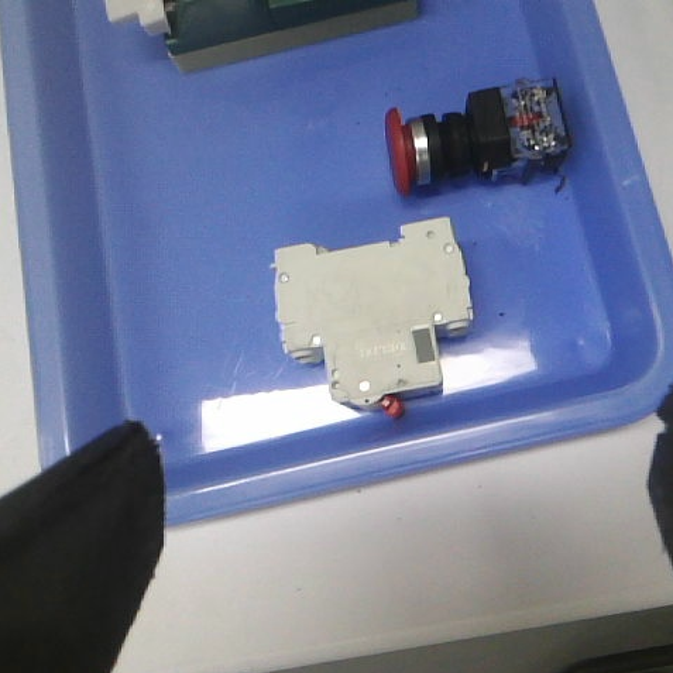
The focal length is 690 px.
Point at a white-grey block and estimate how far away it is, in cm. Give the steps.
Location: (370, 318)
Opposite edges: (281, 337), (472, 300)
Size in pixels = √((472 − 281)² + (337 − 300)²) = 195 px
Real size ≈ 7.6 cm
Depth = focal length × real size / size in pixels = 690 × 7.6 / 195 = 26.9 cm
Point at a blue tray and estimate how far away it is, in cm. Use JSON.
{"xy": [124, 212], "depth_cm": 32.4}
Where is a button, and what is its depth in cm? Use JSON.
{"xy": [476, 134], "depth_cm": 29.1}
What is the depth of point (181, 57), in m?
0.326
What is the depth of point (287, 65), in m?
0.335
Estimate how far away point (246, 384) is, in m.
0.304
